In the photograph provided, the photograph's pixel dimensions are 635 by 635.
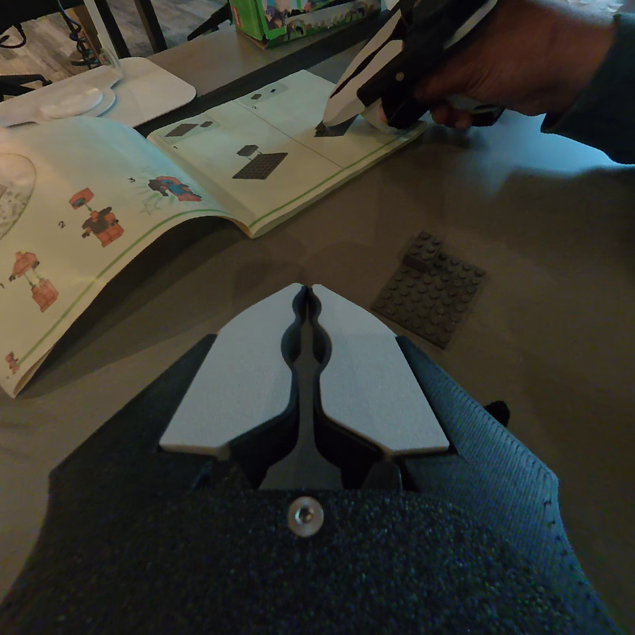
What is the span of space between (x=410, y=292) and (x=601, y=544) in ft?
0.457

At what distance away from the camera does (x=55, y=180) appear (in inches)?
7.58

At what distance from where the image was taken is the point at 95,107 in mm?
308

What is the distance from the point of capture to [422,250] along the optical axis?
7.69 inches

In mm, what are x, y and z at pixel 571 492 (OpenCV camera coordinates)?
(113, 78, 140)

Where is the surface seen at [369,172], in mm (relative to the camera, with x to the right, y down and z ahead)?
(44, -122, 252)

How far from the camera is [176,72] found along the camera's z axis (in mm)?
360

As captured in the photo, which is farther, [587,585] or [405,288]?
[405,288]

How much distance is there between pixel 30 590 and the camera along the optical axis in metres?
0.044

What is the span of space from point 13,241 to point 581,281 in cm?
35.8

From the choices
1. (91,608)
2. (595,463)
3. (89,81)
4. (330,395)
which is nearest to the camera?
(91,608)

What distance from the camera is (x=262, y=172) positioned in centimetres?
25.0

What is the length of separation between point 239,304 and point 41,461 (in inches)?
5.03

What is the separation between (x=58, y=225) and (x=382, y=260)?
8.08 inches

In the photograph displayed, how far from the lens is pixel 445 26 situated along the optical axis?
18.1 cm

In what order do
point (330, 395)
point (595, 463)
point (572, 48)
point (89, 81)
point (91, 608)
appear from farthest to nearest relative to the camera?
1. point (89, 81)
2. point (572, 48)
3. point (595, 463)
4. point (330, 395)
5. point (91, 608)

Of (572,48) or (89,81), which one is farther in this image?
(89,81)

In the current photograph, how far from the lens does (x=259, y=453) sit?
0.227 feet

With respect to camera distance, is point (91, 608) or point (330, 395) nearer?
point (91, 608)

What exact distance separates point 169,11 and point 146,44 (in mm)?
638

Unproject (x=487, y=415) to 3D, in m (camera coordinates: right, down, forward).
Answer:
(0.040, 0.023, 0.073)

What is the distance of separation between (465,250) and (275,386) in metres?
0.184

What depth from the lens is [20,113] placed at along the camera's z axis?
0.310 m
